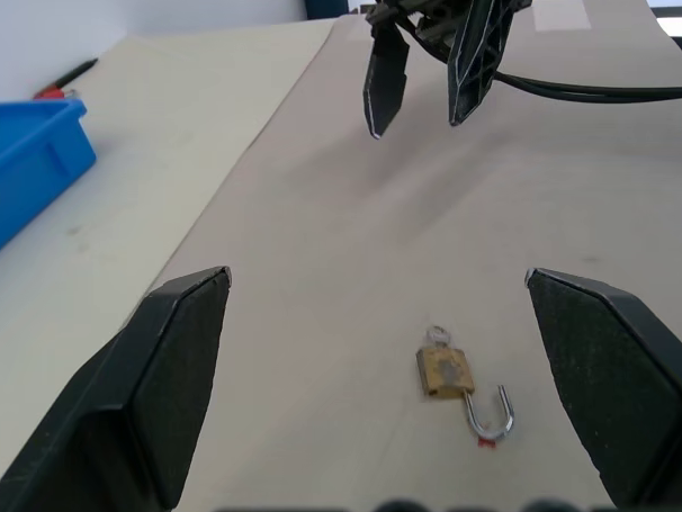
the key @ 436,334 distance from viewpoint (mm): 235
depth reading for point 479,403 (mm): 202
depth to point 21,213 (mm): 403
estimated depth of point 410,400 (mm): 210
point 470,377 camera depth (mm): 209
